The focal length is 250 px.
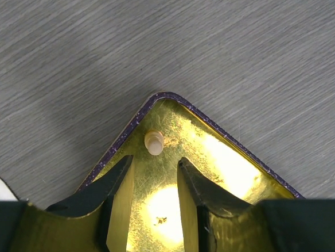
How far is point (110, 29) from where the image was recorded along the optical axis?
194 mm

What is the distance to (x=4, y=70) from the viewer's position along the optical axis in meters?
0.190

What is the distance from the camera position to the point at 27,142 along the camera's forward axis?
20.1cm

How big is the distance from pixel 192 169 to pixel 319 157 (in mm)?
169

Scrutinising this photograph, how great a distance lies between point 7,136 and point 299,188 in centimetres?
26.2

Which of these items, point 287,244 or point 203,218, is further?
point 203,218

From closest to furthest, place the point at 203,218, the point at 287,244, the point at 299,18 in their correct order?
the point at 287,244, the point at 203,218, the point at 299,18

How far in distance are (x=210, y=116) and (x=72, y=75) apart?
119 mm

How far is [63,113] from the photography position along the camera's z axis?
0.200 m

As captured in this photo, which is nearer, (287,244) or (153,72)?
(287,244)

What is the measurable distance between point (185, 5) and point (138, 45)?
0.048 metres

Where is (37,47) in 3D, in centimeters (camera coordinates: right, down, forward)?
(-10.2, -6.1, 19.0)

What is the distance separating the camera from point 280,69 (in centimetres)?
21.3

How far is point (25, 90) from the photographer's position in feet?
0.637

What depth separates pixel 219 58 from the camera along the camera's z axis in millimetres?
206

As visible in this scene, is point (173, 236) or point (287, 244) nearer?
point (287, 244)

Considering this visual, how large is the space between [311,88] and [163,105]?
130mm

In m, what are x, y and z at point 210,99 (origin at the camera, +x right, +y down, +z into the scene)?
(0.036, -0.022, 0.211)

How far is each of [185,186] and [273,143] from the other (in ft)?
0.491

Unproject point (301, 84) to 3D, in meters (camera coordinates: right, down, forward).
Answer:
(0.115, -0.035, 0.217)

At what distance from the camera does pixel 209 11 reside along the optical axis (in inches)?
7.87

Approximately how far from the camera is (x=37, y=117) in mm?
198

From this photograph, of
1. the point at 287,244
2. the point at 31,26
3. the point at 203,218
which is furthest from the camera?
the point at 31,26
